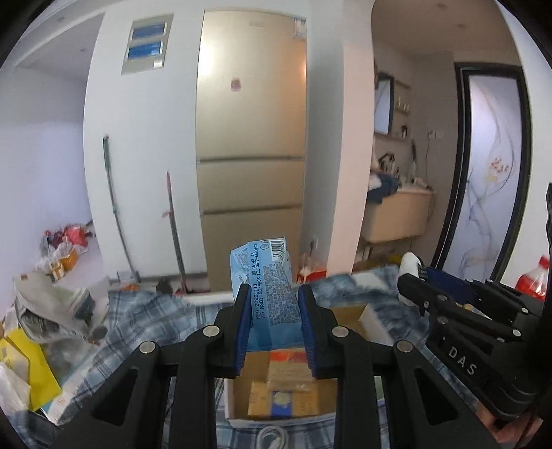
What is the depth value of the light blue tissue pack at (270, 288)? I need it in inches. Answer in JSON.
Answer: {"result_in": 4.6}
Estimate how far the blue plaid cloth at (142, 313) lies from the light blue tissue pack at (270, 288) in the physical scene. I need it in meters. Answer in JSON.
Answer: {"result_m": 0.324}
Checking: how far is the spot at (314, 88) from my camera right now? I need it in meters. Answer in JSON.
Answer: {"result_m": 1.330}
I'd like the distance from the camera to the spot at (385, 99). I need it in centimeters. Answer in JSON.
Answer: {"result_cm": 159.4}
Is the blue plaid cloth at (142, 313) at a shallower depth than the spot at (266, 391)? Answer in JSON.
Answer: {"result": false}
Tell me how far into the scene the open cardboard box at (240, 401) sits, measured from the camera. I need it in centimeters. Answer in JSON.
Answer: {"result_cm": 20.8}
